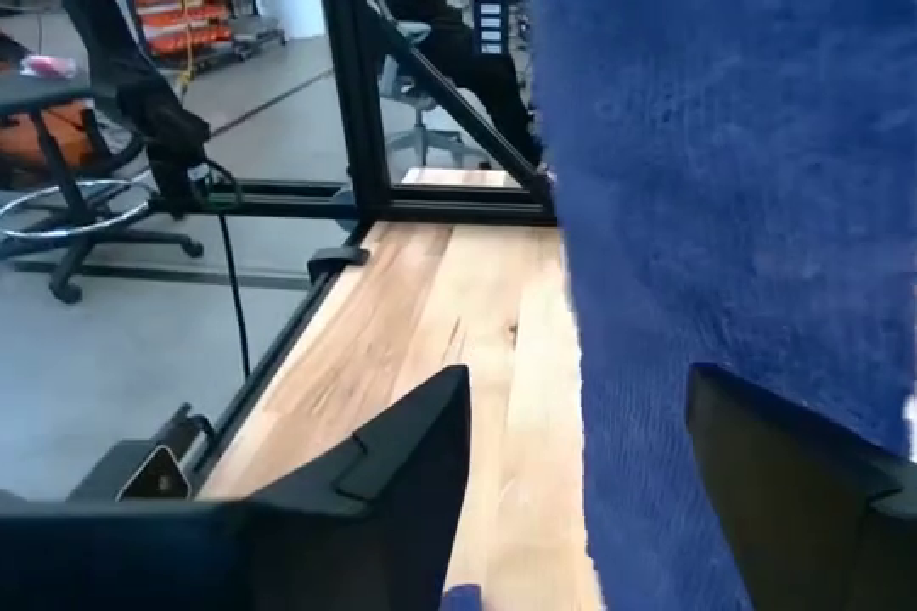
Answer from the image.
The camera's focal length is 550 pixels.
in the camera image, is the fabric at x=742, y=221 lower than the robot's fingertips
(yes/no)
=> No.
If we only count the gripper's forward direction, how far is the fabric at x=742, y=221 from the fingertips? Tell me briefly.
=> Depth-wise, along the approach, the fabric at x=742, y=221 lies in front of the fingers by 0.005m.
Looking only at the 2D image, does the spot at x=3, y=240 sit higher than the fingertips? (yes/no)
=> Yes.
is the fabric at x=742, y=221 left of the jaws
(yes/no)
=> No.
